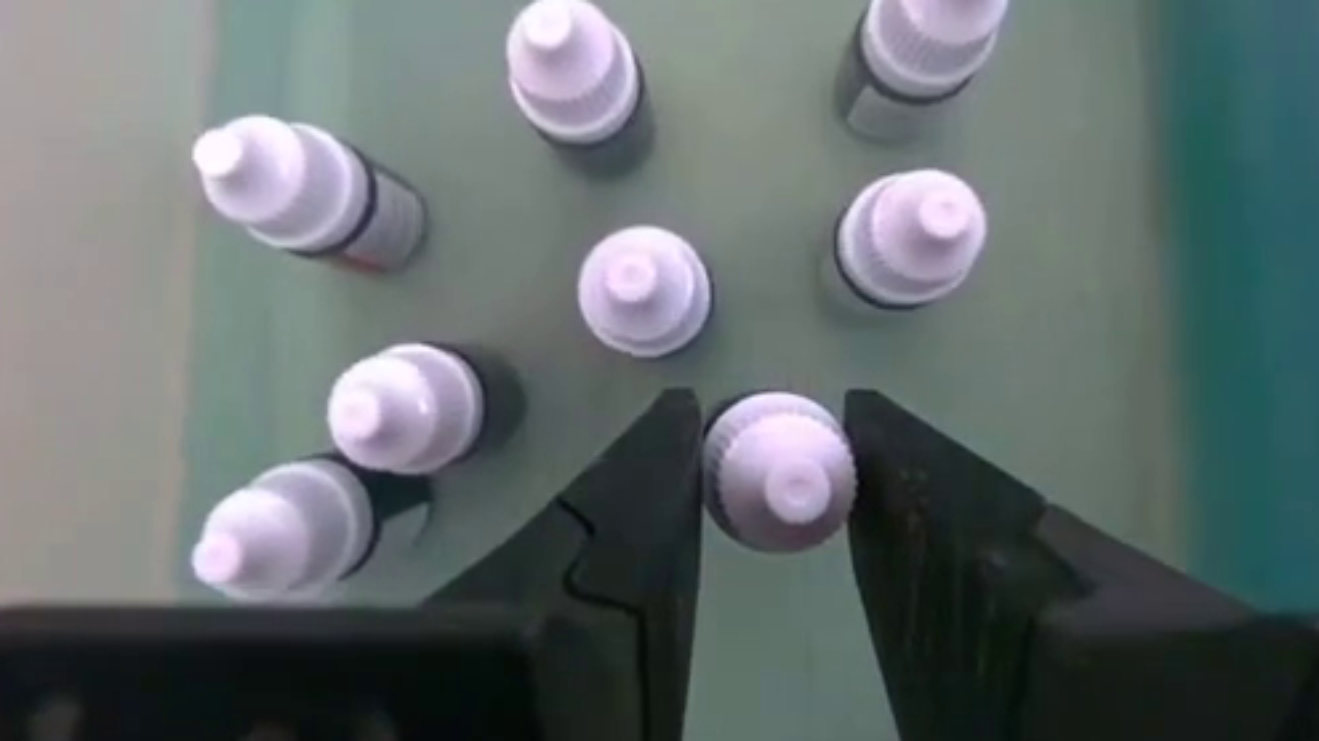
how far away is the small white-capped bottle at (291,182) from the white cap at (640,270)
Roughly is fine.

Somewhere around 5 centimeters.

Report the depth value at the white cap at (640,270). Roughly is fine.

Around 10 centimeters.

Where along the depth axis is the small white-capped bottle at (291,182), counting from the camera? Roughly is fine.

Roughly 11 centimeters from the viewpoint.

